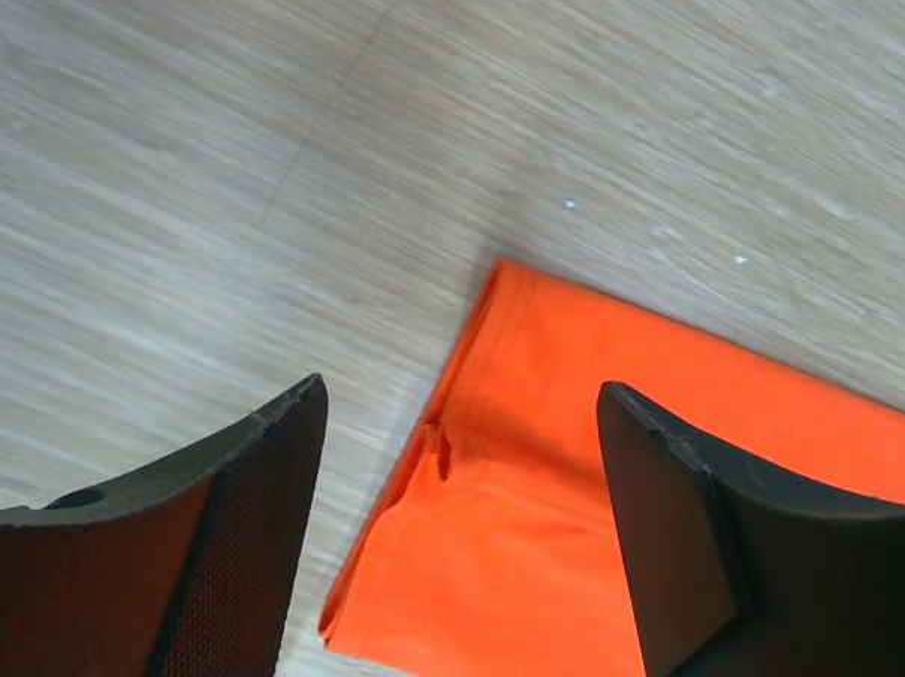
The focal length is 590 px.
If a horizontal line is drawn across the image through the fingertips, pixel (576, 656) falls below it.
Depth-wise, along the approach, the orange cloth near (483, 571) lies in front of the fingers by 0.2 in.
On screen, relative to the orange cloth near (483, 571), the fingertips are higher.
